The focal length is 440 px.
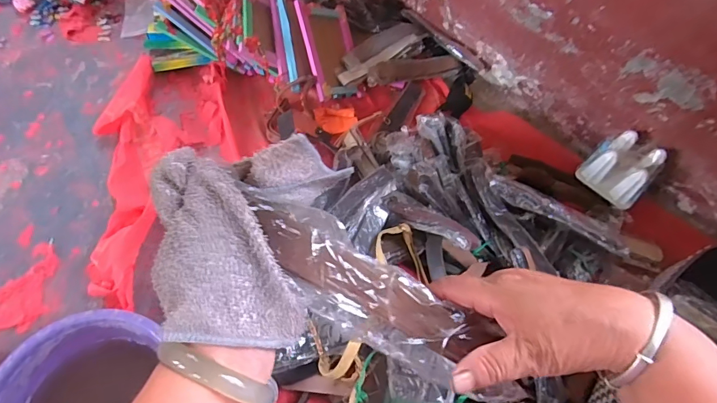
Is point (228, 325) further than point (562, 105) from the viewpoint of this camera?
No

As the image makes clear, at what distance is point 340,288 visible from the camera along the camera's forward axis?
0.918ft

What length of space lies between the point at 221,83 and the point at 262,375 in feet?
2.964

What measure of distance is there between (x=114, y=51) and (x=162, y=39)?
0.494ft

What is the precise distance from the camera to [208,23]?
3.271 feet

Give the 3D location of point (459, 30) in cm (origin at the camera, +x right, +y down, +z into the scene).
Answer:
(25.4, -43.2, 112.1)

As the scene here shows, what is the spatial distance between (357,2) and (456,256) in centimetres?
70.0

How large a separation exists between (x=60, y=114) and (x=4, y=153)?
14.5 centimetres

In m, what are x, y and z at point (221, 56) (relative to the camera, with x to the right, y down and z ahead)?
(-0.315, -0.333, 0.993)

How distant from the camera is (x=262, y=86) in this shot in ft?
3.593

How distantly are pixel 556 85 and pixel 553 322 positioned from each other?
0.890 meters

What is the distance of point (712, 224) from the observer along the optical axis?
37.48 inches

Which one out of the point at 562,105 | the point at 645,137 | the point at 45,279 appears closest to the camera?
the point at 45,279

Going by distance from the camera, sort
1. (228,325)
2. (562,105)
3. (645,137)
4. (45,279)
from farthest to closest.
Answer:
(562,105), (645,137), (45,279), (228,325)

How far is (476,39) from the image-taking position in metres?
1.108

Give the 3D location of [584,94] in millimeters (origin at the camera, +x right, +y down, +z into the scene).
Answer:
(491, -233, 986)

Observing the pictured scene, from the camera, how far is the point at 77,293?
796 mm

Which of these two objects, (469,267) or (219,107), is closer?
(469,267)

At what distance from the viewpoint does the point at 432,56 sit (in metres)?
1.199

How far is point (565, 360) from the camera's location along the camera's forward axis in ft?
0.859

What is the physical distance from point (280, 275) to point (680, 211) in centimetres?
102.2

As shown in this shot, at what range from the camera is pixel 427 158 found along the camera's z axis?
2.730 feet
